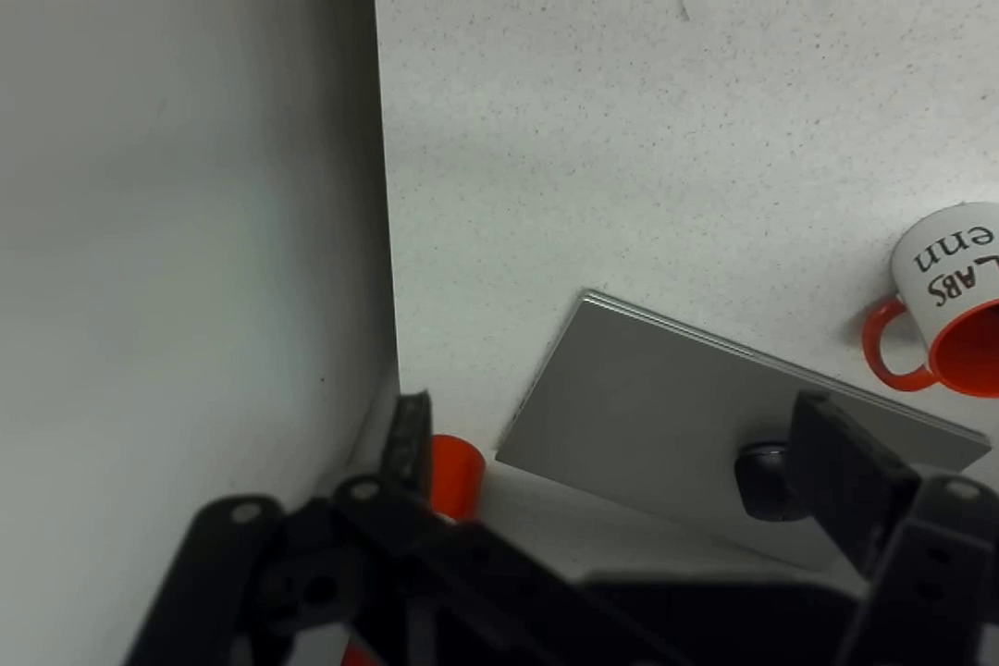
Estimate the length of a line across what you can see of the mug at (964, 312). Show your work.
True size ~ 12.4 cm
Endpoints: (964, 203), (964, 394)
Size in pixels = 394 - 203 = 191 px
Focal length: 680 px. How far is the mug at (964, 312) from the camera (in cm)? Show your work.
Depth = focal length * true size / size in pixels = 680 * 12.4 / 191 = 44.1 cm
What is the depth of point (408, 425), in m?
0.14
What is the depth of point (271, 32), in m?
0.46
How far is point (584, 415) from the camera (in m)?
0.63
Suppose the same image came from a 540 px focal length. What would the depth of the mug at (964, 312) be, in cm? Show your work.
Depth = focal length * true size / size in pixels = 540 * 12.4 / 191 = 35.1 cm
